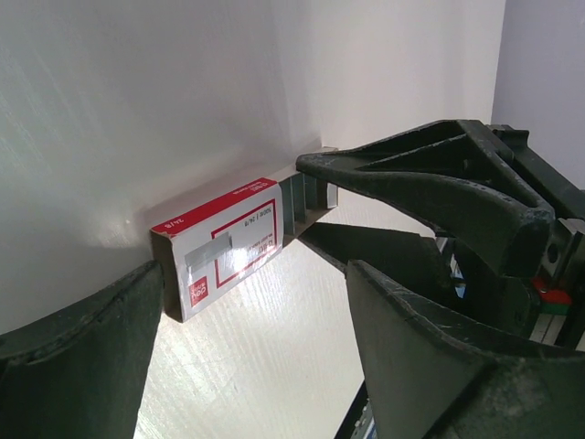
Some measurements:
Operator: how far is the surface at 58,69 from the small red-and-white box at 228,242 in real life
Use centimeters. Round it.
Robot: 9 cm.
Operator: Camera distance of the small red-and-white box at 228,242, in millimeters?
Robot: 163 mm.
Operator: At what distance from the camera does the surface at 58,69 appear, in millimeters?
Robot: 105 mm.
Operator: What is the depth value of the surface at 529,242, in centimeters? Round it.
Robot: 12 cm.
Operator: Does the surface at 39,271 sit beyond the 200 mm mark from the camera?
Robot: No.
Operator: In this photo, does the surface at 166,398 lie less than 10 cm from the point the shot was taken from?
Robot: No.
